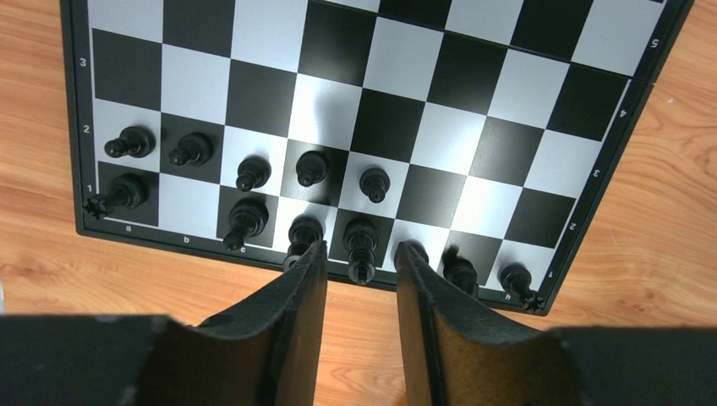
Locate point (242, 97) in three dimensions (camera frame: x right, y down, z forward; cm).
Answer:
(-5.9, -5.3, 17.6)

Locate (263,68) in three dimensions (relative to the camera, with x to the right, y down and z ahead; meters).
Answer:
(-0.048, -0.065, 0.172)

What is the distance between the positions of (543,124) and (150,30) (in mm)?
193

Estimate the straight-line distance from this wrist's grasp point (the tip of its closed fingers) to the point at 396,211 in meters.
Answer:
0.054

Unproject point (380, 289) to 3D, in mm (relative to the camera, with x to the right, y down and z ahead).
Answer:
(9, 49, 217)

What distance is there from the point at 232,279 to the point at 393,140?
0.444 ft

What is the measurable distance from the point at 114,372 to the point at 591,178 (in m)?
0.219

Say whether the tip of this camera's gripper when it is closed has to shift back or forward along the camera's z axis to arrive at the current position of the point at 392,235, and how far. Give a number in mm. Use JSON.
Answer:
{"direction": "forward", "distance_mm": 54}

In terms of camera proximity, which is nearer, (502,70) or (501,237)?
(502,70)

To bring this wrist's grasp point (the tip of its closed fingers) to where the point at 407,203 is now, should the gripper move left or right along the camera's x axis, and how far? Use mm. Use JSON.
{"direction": "right", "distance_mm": 24}

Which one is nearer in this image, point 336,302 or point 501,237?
point 501,237

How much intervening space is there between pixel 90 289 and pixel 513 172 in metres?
0.268

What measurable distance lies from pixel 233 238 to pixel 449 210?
11.3 centimetres

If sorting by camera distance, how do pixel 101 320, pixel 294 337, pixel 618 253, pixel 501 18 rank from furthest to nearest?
pixel 618 253
pixel 501 18
pixel 294 337
pixel 101 320

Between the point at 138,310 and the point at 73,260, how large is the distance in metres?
0.050

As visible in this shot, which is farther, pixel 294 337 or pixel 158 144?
pixel 158 144

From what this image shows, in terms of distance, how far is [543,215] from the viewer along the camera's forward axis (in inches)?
7.92

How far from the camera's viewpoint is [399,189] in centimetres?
19.4

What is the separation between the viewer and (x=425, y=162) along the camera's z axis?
189mm

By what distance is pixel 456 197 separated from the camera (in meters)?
0.196

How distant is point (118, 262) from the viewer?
226 mm

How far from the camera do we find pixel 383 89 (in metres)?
0.176

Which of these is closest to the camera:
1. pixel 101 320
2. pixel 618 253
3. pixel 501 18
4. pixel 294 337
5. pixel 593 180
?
pixel 101 320

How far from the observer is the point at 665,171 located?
8.29 inches

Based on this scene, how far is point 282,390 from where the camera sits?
68 mm

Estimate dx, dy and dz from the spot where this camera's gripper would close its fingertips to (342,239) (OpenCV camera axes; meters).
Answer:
(-0.011, 0.001, 0.055)

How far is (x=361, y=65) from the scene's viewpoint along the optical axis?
0.563 ft
